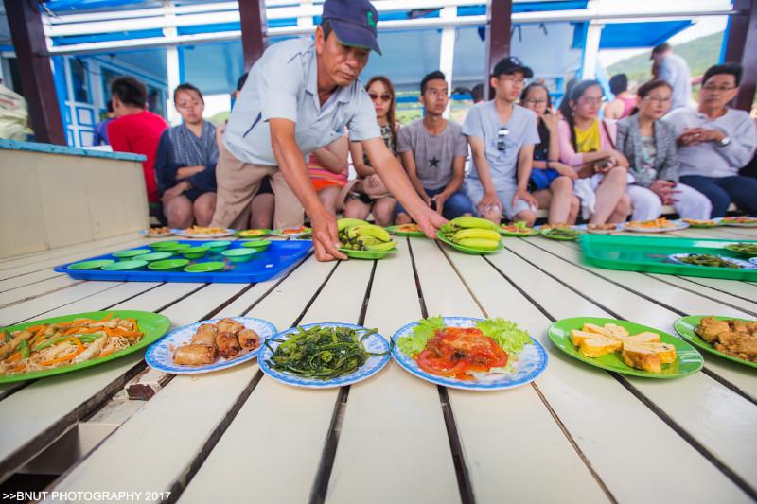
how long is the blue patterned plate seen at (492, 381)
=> About 0.210m, I think.
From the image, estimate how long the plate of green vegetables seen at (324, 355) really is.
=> It's 0.186m long.
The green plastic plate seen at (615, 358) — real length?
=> I make the green plastic plate seen at (615, 358) about 0.231m.
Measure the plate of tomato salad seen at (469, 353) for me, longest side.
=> Around 0.219m long.
